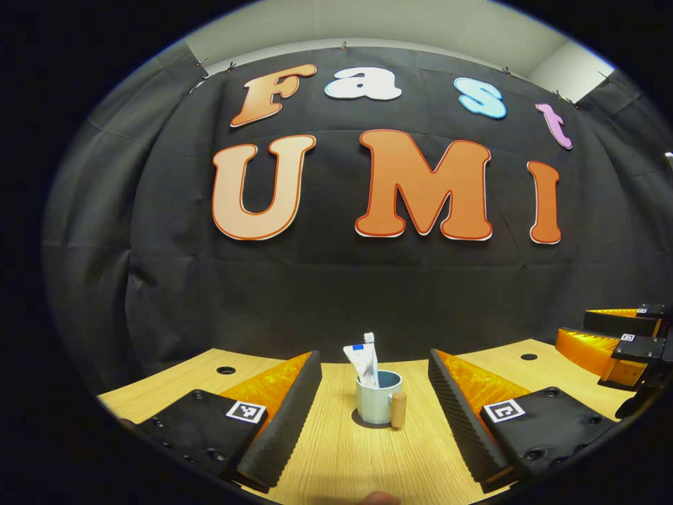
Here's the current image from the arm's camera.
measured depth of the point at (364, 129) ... 447 mm
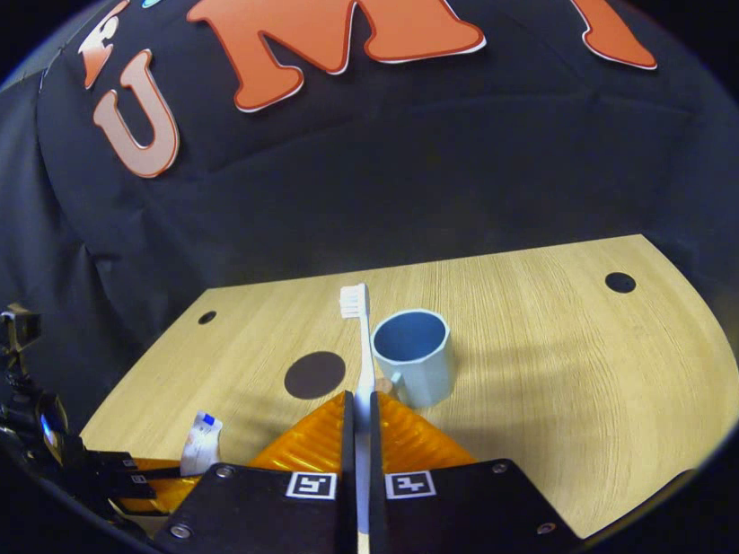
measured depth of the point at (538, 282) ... 419 mm
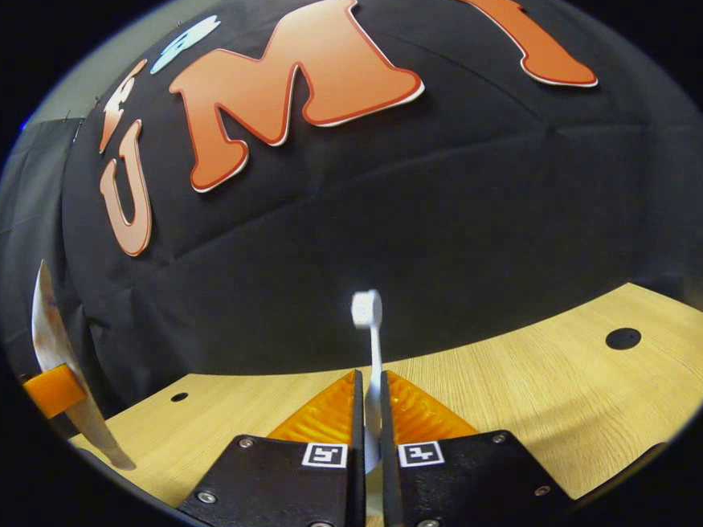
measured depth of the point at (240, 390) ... 441 mm
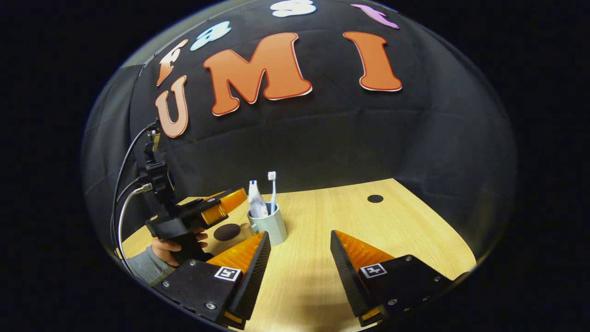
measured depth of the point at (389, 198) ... 413 mm
